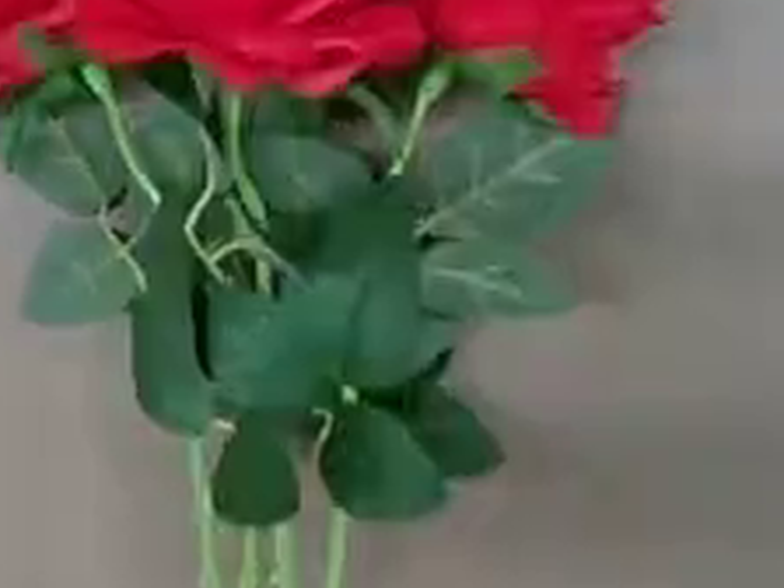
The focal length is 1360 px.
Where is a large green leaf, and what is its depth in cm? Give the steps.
Location: (502, 173)
Opposite edges: (505, 236), (511, 106)
Size in pixels = √((511 - 505)² + (236 - 106)²) = 130 px
True size ≈ 3.8 cm
Distance from the camera = focal length × true size / size in pixels = 1360 × 3.8 / 130 = 39.8 cm
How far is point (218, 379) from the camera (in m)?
0.384
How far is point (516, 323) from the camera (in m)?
0.425
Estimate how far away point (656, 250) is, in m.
0.422
